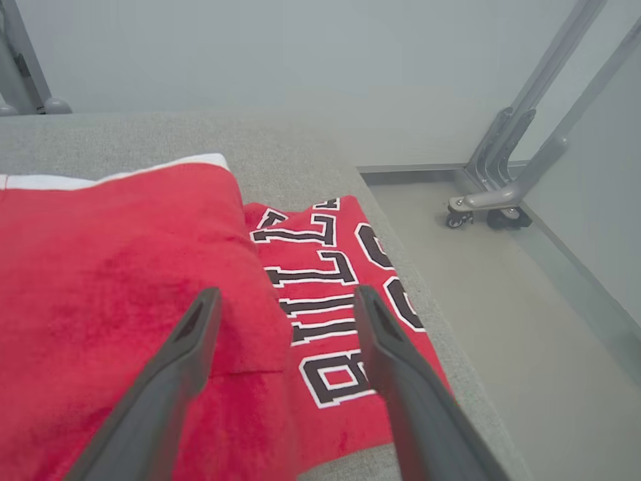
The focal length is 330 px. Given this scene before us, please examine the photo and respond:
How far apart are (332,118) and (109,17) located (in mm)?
409

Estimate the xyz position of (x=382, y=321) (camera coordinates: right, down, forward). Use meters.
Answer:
(0.017, 0.022, 0.092)

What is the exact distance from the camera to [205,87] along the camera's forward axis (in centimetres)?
57.4

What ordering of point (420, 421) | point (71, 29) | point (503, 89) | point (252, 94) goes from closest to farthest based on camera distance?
point (420, 421) < point (71, 29) < point (252, 94) < point (503, 89)

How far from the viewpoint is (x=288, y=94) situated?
62.7cm

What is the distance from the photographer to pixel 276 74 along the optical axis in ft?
1.953

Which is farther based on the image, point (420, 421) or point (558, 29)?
point (558, 29)

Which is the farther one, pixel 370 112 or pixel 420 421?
pixel 370 112

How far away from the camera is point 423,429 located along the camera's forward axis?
0.063 meters

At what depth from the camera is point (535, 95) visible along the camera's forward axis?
777 millimetres

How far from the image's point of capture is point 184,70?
0.547 m

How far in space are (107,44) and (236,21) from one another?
7.98 inches

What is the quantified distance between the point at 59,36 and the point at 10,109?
14.9 cm

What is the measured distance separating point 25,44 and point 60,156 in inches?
14.00

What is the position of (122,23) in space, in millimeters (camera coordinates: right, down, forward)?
(-296, -326, 476)

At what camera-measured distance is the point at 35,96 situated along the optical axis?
0.493 m

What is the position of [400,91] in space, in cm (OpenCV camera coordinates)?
(15.4, -29.2, 68.8)

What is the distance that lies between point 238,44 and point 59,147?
1.239 ft

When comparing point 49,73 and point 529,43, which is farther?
point 529,43

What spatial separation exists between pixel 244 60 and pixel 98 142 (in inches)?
14.38

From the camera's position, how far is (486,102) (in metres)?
0.765

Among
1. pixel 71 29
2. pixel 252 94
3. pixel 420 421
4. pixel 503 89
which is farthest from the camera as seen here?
pixel 503 89

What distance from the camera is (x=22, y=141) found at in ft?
0.838
